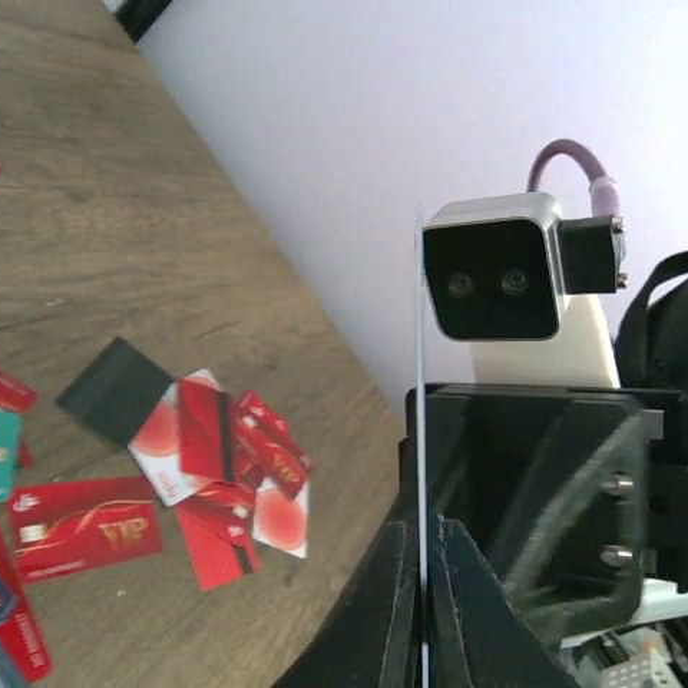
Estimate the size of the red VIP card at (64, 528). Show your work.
Actual size ≈ 8.3 cm
Edge pixels: (13, 537), (156, 512)
Size in pixels = sqrt((156 - 13)^2 + (537 - 512)^2) = 145 px
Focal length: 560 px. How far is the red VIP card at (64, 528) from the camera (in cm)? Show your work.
Depth = focal length * actual size / size in pixels = 560 * 8.3 / 145 = 32.1 cm
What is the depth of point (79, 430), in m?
0.360
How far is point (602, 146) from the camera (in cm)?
63.2
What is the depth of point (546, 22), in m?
0.617
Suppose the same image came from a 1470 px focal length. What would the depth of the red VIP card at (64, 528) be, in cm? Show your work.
Depth = focal length * actual size / size in pixels = 1470 * 8.3 / 145 = 84.1 cm
